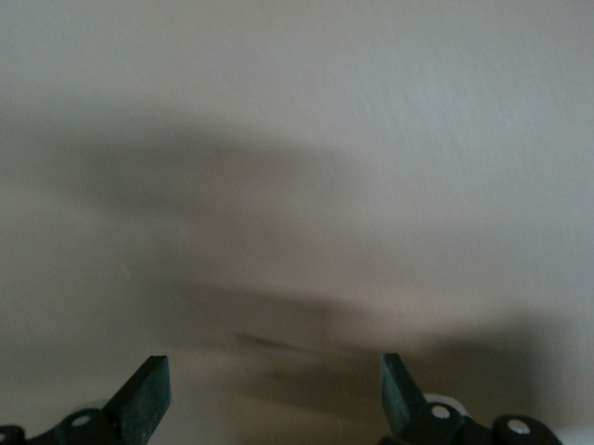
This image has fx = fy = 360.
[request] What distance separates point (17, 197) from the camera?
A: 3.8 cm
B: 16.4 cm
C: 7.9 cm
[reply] B
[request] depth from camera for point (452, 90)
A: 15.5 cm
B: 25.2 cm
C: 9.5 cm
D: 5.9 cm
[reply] A
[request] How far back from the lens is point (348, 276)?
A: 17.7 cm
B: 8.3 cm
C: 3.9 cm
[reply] A
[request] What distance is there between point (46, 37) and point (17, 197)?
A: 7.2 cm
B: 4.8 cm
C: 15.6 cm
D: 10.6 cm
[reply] A
